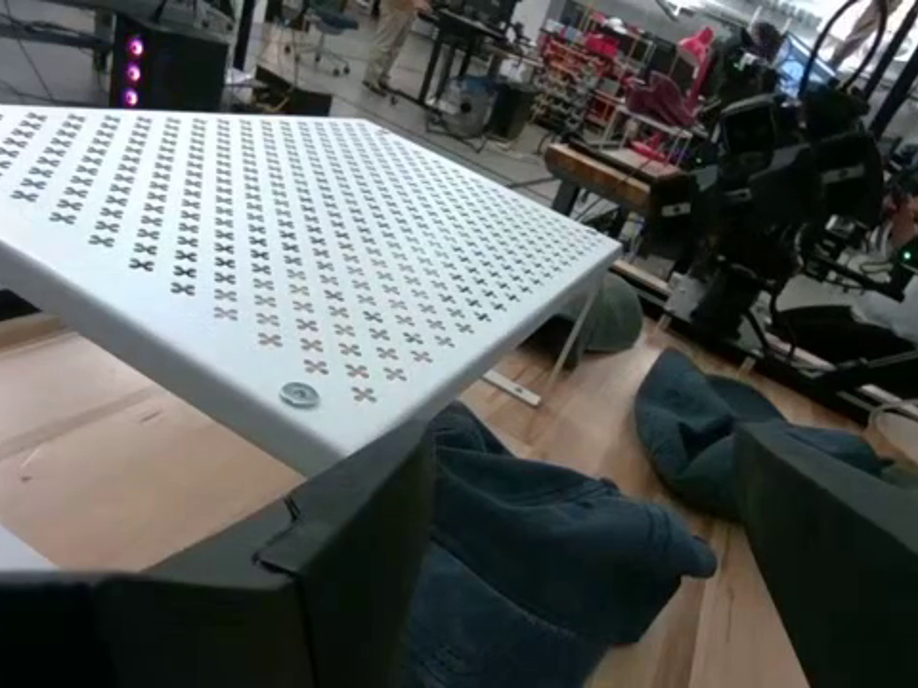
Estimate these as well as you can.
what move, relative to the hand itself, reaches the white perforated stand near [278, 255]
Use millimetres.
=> left by 93 mm; up by 15 mm; forward by 107 mm
